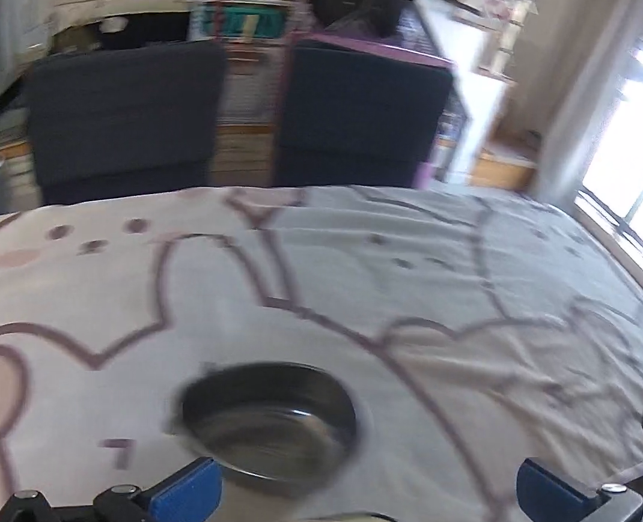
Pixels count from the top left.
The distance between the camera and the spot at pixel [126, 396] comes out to 29 cm.
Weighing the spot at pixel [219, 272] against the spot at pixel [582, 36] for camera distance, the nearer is the spot at pixel [219, 272].
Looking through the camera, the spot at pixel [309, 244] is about 47 cm away.
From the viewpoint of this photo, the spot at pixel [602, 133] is 240 cm away.
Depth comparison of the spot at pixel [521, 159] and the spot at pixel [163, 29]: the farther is the spot at pixel [521, 159].
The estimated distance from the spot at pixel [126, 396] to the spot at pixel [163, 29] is 182 cm.
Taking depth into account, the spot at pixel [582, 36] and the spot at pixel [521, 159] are 103 cm apart.
